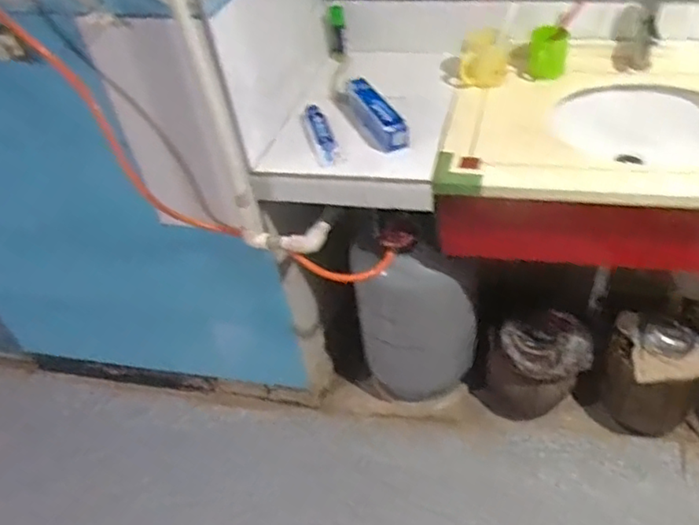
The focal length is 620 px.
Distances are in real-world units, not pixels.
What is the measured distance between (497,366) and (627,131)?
0.69 m

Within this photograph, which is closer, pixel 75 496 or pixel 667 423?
pixel 667 423

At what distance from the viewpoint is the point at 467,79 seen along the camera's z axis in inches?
54.13

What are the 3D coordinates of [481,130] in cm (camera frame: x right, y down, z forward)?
(27.5, -27.5, 127.9)

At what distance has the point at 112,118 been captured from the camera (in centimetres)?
133.4

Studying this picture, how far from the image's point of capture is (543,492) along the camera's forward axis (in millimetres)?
1464

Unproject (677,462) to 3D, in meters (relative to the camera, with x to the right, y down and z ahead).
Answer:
(0.836, 0.511, 1.497)

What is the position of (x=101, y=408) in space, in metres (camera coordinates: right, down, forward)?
(-0.722, 0.431, 1.921)

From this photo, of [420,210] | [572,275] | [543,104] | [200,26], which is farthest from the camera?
[572,275]

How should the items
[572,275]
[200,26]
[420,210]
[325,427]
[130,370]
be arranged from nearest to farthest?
[200,26] → [420,210] → [572,275] → [325,427] → [130,370]

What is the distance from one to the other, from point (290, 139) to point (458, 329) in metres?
0.64

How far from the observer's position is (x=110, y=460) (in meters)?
1.84

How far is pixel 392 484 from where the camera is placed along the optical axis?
1.59 metres

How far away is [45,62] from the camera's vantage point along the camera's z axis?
1347 millimetres

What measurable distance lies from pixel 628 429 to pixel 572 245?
54.0 cm

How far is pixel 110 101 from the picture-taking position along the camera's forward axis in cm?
129.4

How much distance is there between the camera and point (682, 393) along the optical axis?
1.52 m

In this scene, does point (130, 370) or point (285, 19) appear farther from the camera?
point (130, 370)

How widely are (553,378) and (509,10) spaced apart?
0.88 m

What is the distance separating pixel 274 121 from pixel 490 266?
58.6 centimetres

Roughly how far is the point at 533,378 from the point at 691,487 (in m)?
0.46

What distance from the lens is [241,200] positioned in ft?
4.07
